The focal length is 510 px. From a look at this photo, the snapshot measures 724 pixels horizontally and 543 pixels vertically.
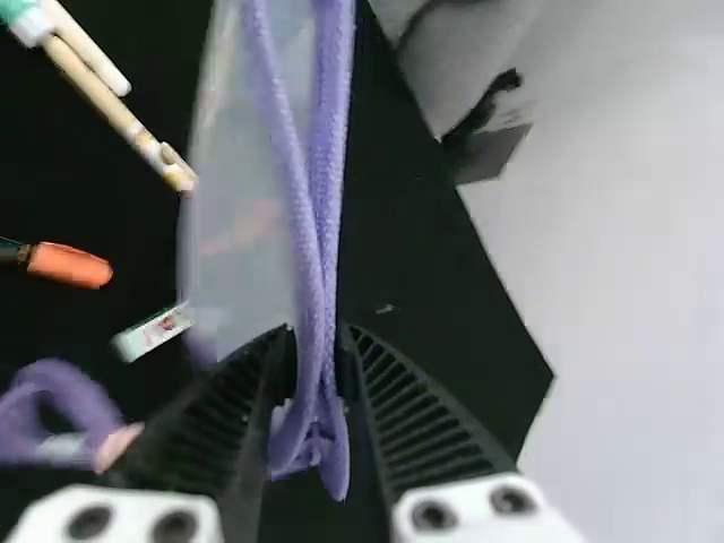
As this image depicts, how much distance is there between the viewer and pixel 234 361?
0.115 metres

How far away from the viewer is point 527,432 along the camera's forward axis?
0.643m

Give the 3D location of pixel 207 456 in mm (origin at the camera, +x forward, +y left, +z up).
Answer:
(88, 25, -33)

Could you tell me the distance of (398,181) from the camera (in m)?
0.524

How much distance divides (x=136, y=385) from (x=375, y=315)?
220mm

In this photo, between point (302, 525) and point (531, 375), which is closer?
point (302, 525)

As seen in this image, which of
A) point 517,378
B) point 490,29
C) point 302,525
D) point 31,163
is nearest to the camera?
point 31,163

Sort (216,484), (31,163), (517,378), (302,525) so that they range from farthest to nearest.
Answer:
(517,378) > (302,525) > (31,163) > (216,484)

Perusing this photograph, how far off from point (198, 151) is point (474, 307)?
36.3 centimetres

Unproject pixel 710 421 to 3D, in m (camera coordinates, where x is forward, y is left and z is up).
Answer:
(0.565, -0.393, -0.174)

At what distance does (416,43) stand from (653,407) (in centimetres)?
50.4

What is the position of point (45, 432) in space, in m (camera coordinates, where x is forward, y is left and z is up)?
(0.292, 0.176, -0.096)

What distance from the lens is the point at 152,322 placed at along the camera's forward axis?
32.9 cm

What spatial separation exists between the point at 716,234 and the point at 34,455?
0.837m

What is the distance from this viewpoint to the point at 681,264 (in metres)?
0.731

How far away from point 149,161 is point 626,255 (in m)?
0.728

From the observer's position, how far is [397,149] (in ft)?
1.734

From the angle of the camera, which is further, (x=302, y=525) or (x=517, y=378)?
(x=517, y=378)

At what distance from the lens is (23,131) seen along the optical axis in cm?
29.6

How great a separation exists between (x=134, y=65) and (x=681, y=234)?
76.6 centimetres

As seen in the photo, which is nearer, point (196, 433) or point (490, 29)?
point (196, 433)

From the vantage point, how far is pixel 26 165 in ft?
0.970

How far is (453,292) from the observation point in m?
0.568
